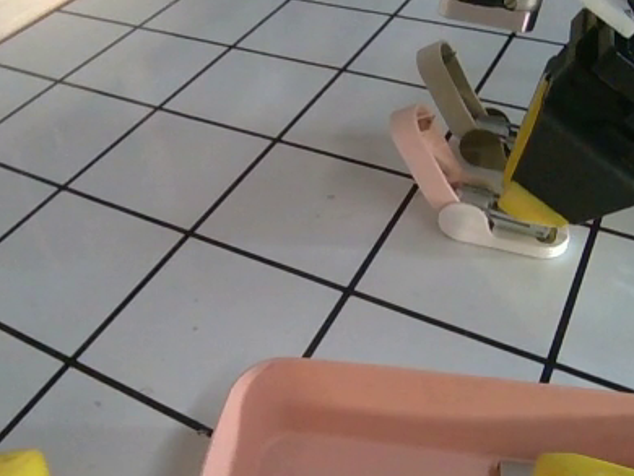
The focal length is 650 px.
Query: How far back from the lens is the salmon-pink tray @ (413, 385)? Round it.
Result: 24 centimetres
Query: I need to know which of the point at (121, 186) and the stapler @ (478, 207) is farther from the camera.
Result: The point at (121, 186)
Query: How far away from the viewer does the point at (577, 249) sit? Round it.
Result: 35 centimetres
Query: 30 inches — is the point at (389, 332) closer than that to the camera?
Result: Yes
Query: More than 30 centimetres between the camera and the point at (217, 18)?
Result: Yes
